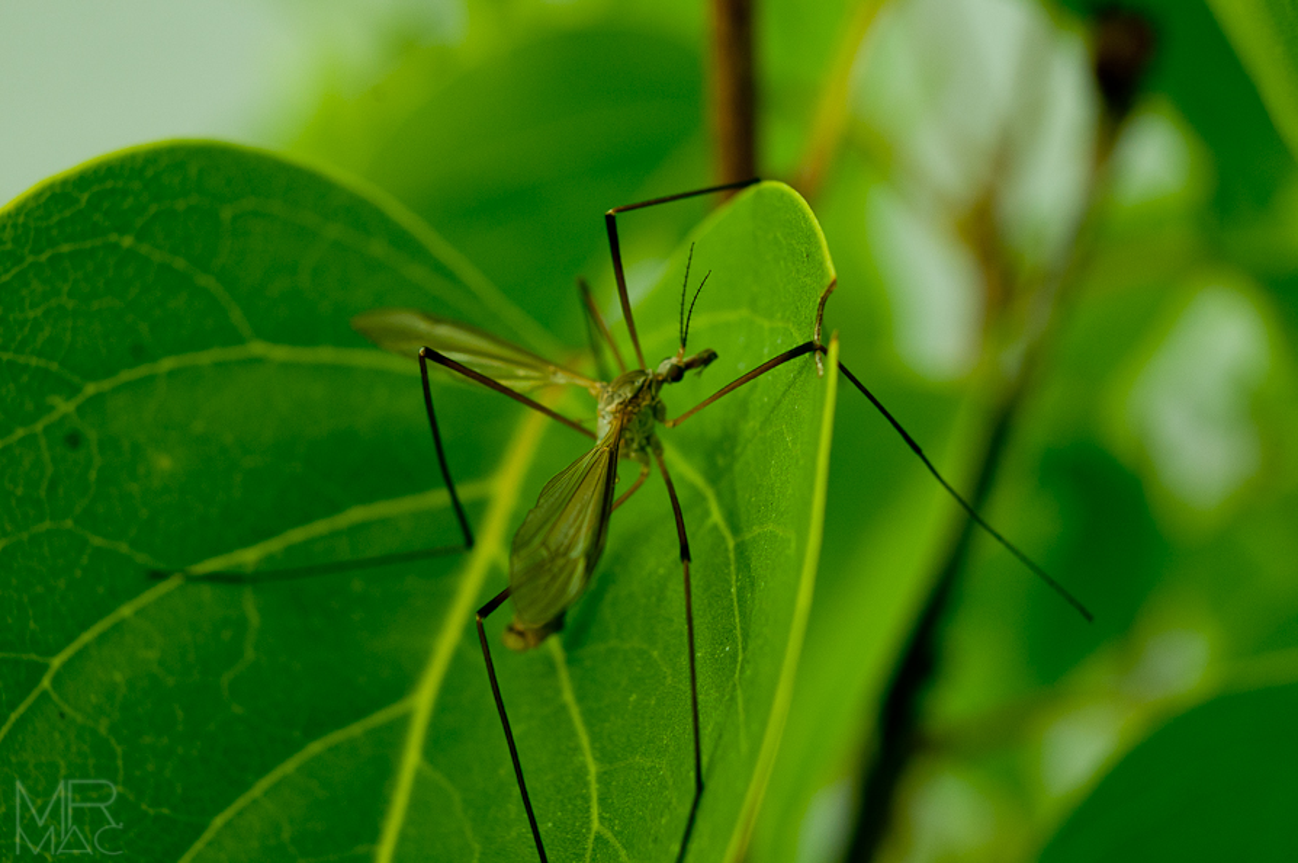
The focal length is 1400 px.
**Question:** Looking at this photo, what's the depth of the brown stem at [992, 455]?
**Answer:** ~15.4 cm

